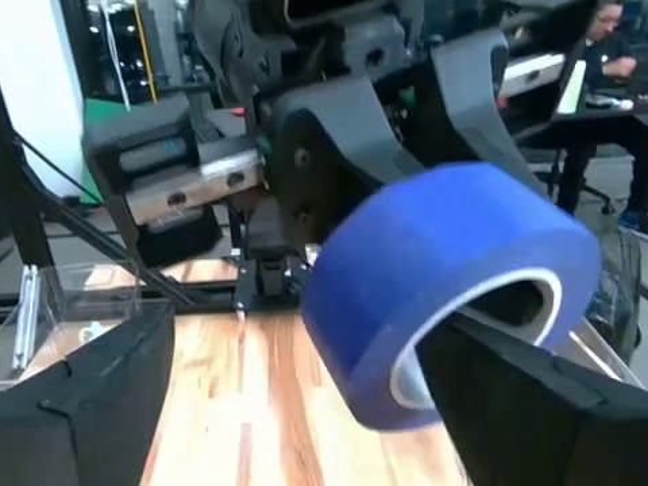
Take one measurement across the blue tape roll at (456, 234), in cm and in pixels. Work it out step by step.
Real size ≈ 5.4 cm
Edges: (324, 359), (558, 209)
Size in pixels = √((558 − 324)² + (359 − 209)²) = 278 px
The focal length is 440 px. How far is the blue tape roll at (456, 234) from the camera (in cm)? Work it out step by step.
Distance = focal length × real size / size in pixels = 440 × 5.4 / 278 = 8.5 cm
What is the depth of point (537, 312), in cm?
9.7
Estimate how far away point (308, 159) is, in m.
0.133
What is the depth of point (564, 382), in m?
0.066
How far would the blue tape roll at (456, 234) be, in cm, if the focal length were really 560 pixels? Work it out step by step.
Distance = focal length × real size / size in pixels = 560 × 5.4 / 278 = 10.9 cm
